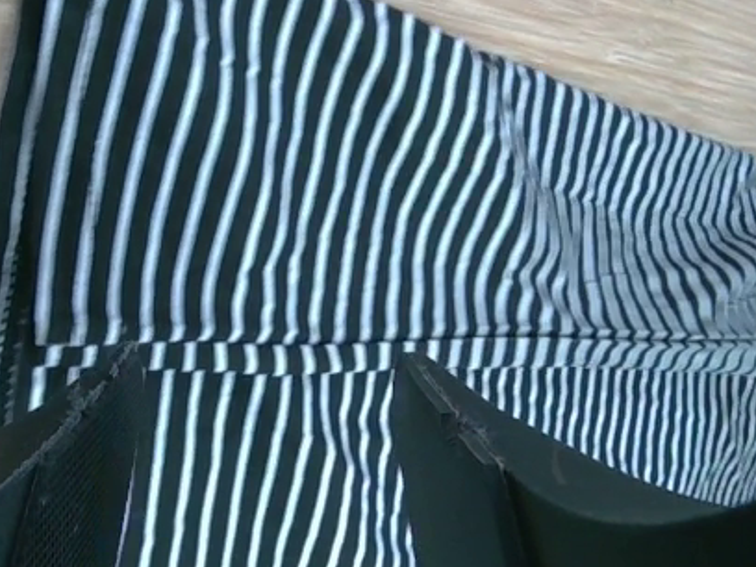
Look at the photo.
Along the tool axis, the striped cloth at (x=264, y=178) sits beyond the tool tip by 3.3 inches.
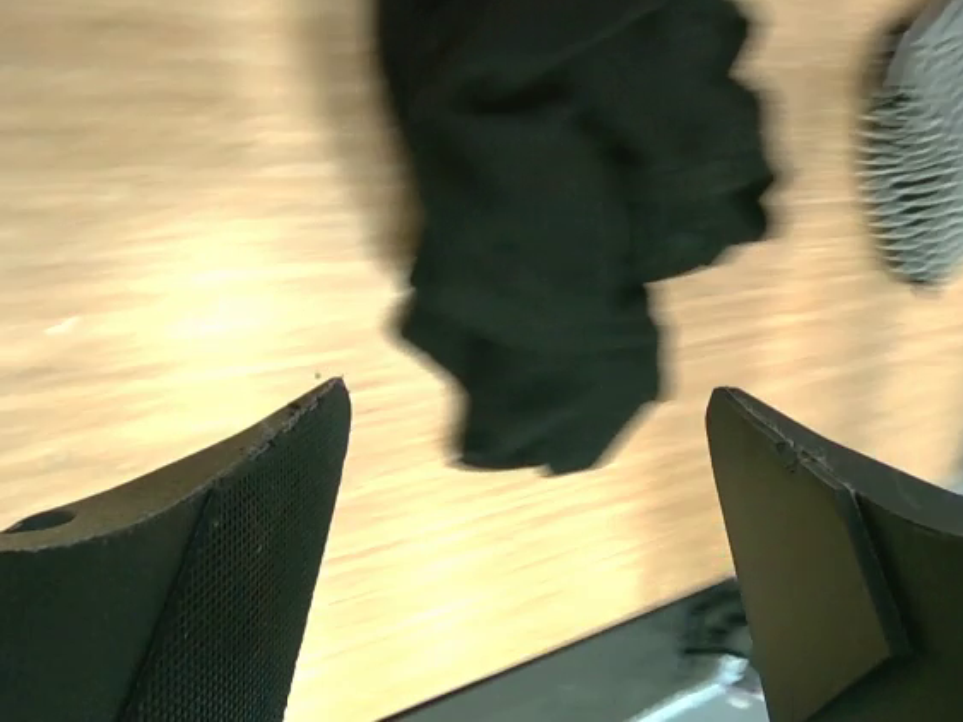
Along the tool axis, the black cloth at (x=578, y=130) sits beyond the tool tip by 5.6 inches.
